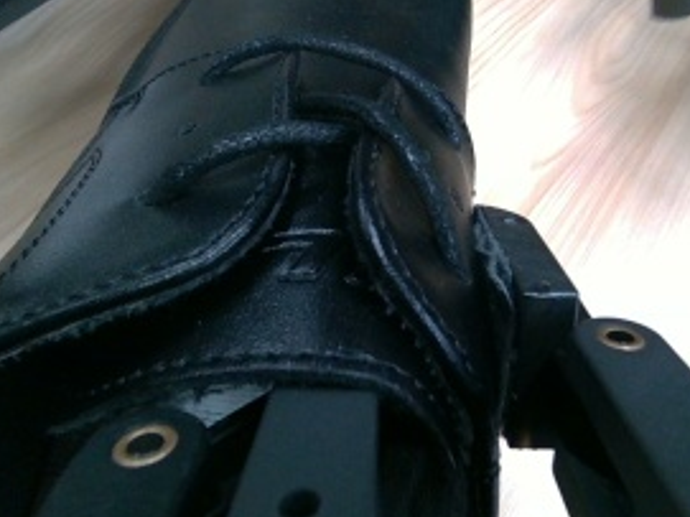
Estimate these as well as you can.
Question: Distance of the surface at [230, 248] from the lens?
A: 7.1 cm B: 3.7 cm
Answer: A: 7.1 cm

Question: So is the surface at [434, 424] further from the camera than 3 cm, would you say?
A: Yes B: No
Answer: A: Yes

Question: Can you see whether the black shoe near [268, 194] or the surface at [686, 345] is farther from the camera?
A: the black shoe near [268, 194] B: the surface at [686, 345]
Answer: B: the surface at [686, 345]

